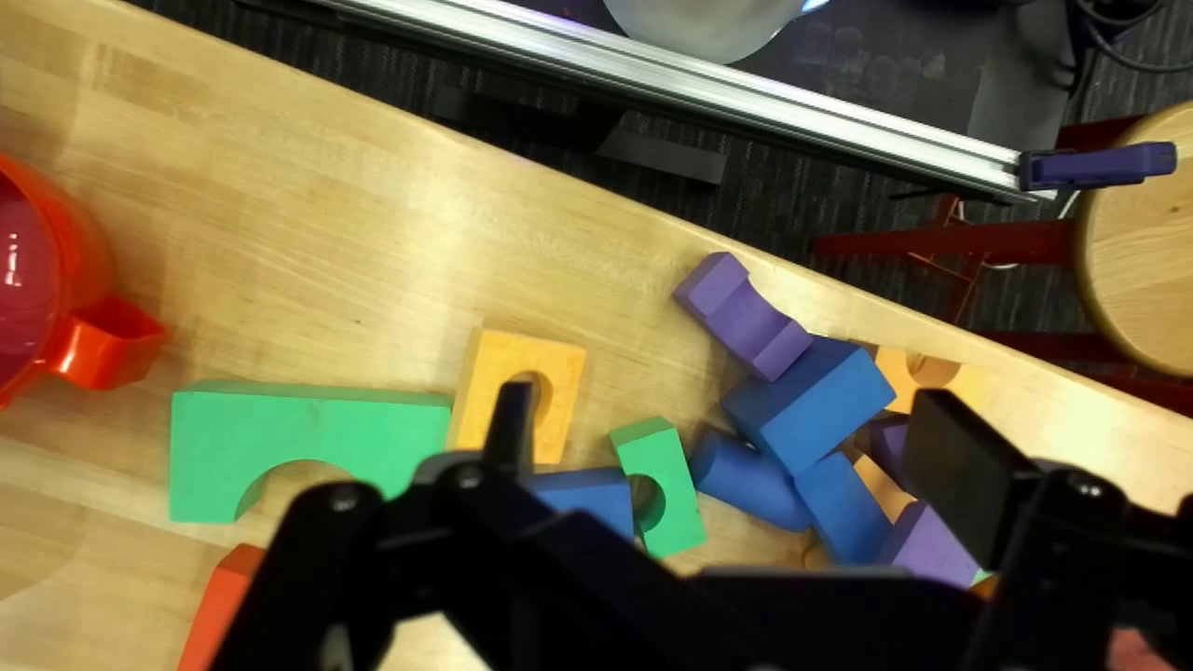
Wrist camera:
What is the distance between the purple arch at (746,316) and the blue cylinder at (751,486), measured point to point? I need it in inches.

4.1 inches

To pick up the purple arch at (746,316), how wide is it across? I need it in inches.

1.5 inches

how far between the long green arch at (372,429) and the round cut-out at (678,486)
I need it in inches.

7.3 inches

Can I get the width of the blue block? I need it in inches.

2.1 inches

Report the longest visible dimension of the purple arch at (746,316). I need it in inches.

3.3 inches

